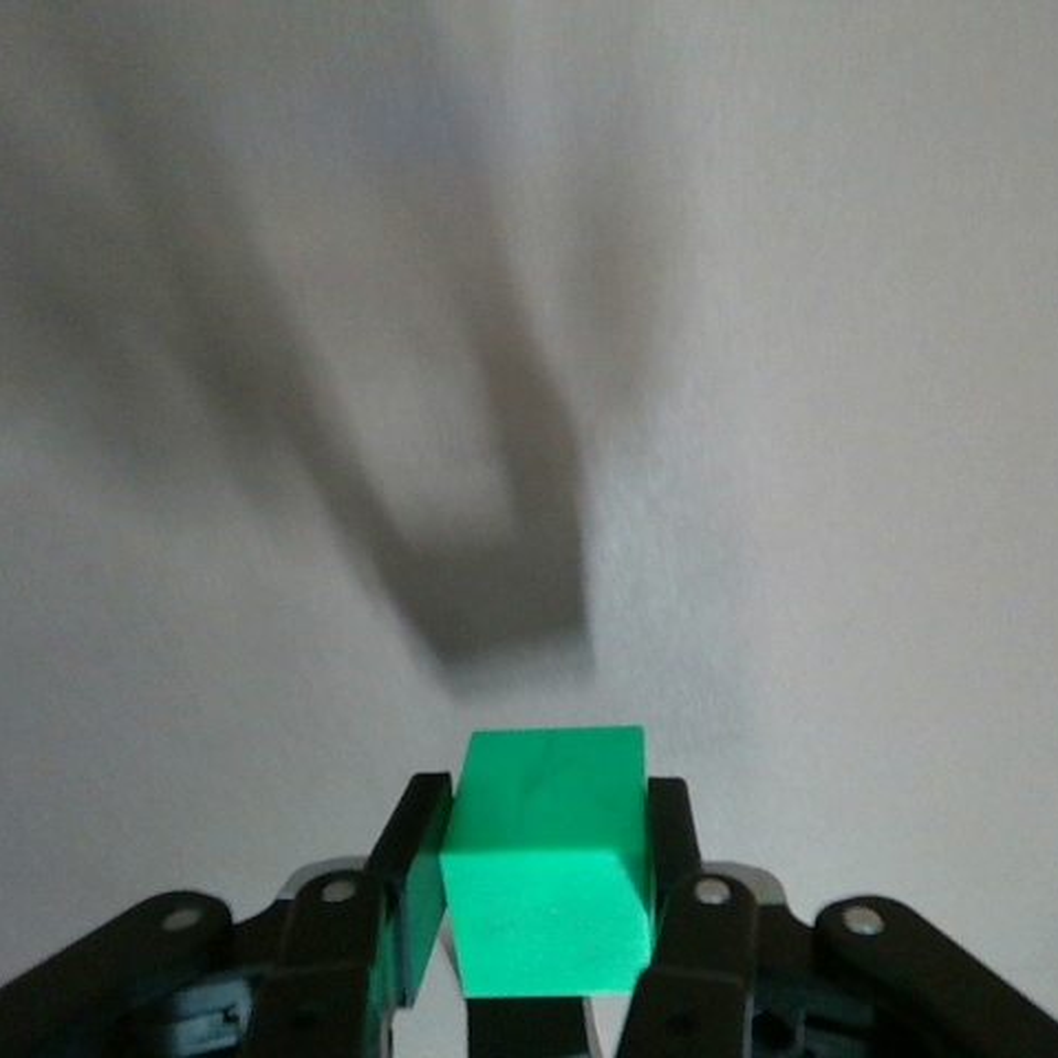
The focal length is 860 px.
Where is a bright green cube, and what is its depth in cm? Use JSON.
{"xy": [543, 860], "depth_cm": 13.3}
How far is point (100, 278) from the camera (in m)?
0.152
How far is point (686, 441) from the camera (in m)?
0.184
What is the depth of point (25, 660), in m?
0.192
